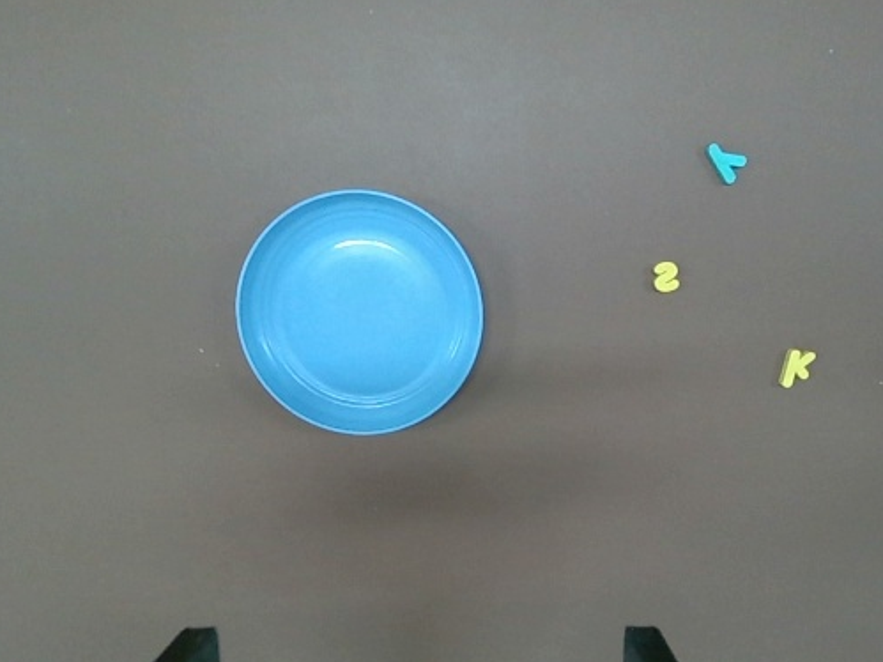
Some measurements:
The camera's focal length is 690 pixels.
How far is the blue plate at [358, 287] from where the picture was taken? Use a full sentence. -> Looking through the camera, the blue plate at [358, 287] is about 56.2 centimeters away.
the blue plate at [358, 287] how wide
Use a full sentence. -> Side to side, the width of the blue plate at [358, 287] is about 19.7 centimeters.
